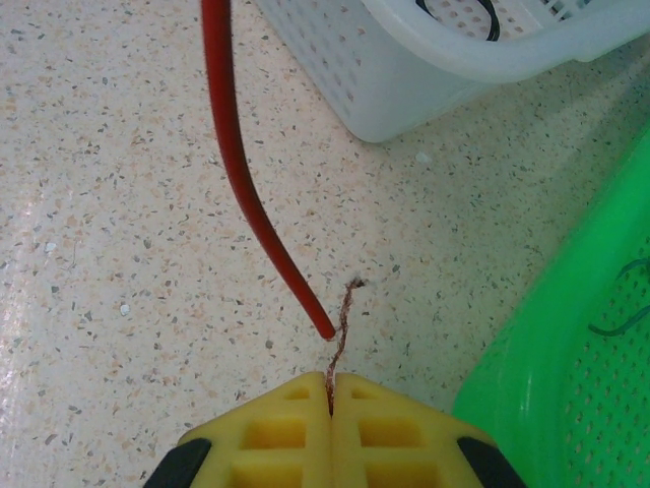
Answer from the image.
Which lies at the greater depth: the surface at (263,97) or the surface at (593,214)? Reply in plain English. The surface at (263,97) sits farther back.
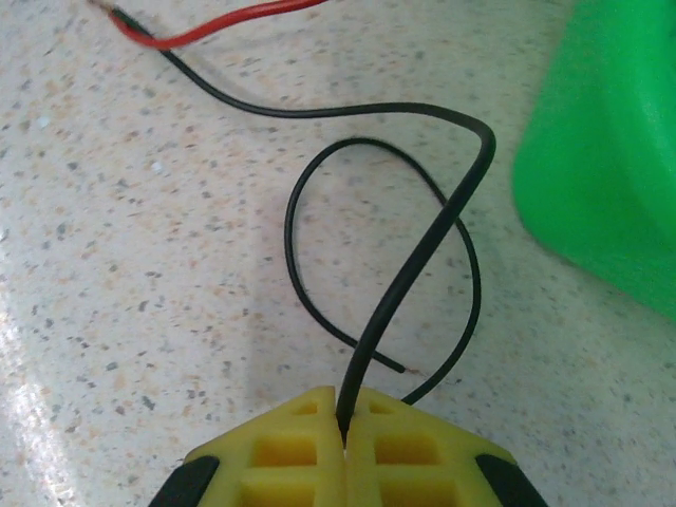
Which lies at the greater depth: the surface at (124,180) or the surface at (542,274)? Reply in plain English. The surface at (542,274) sits farther back.
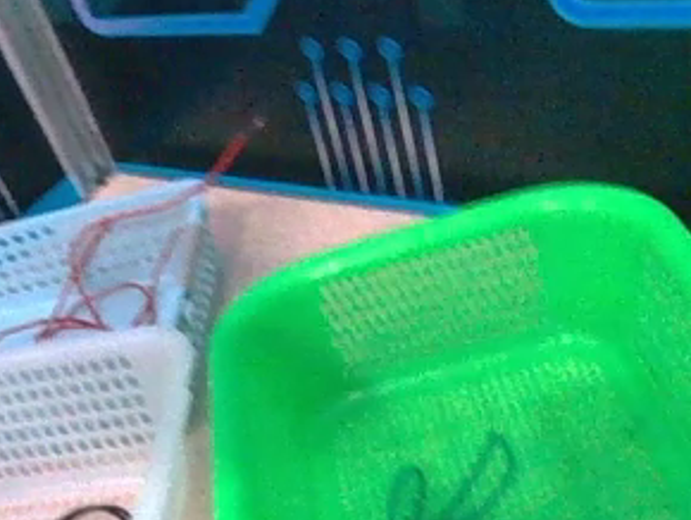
Which lies at the greater depth: the surface at (127,208) or the surface at (625,270)? Reply in plain English. The surface at (127,208) sits farther back.
